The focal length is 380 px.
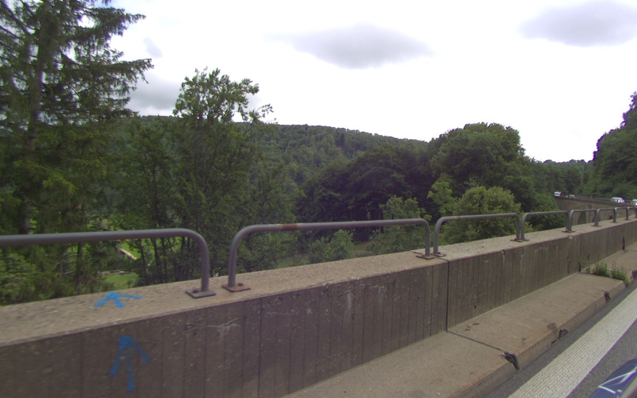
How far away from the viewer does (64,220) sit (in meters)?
14.2

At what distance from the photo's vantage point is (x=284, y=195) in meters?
22.8

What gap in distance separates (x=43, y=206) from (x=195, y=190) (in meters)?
7.01

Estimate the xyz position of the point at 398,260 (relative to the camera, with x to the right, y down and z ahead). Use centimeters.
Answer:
(762, 560, 3688)

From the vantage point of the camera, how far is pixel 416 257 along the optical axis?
1433 inches

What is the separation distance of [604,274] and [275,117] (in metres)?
18.5

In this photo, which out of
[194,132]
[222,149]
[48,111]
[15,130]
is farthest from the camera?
[194,132]

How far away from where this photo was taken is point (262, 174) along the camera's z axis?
75.6ft

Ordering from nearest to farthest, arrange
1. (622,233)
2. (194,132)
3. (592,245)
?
(592,245) < (622,233) < (194,132)

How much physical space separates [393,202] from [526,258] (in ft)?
129

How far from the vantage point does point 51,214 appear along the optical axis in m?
13.9

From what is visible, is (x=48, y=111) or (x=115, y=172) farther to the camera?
(x=115, y=172)

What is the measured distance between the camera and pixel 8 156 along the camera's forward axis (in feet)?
43.2

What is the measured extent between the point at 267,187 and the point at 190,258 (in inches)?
235

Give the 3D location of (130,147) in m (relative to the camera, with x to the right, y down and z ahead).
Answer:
(-10.84, -2.82, 21.62)

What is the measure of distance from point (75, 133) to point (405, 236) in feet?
120

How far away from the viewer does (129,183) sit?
1922cm

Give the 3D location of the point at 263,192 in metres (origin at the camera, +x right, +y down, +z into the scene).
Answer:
(-3.36, -0.38, 23.00)

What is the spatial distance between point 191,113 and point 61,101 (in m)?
6.42

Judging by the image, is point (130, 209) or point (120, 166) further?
point (120, 166)

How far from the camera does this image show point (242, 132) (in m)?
23.1

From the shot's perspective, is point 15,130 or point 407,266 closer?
point 15,130

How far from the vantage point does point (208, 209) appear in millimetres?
19253
